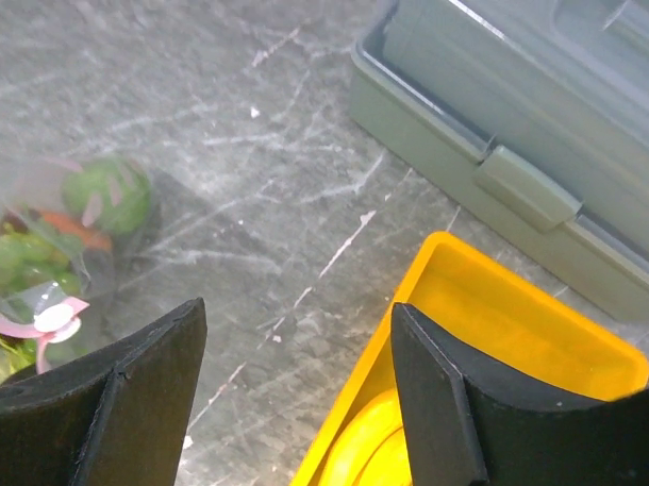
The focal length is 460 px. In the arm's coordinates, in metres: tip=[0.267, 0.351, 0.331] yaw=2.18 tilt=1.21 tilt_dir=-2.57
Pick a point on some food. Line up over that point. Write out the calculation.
Food: pixel (376, 422)
Spot straight below the gripper: (278, 381)
Error right in the picture ~ 0.082 m
Error up in the picture ~ -0.036 m
Picture right, in the arm's axes = (cos(yaw), sin(yaw)) = (cos(2.18), sin(2.18)) = (-0.572, 0.820)
Picture up, in the arm's axes = (-sin(yaw), cos(yaw)) = (-0.820, -0.572)
Move = error right * picture right + error up * picture up = 0.082 * (-0.572, 0.820) + (-0.036) * (-0.820, -0.572) = (-0.017, 0.088) m
New position = tip + move = (0.267, 0.351) + (-0.017, 0.088) = (0.250, 0.439) m
Length of the move = sqrt((-0.017)**2 + 0.088**2) = 0.090 m
Lined up before moving (within 0.02 m)? 0.090 >= 0.02, so no
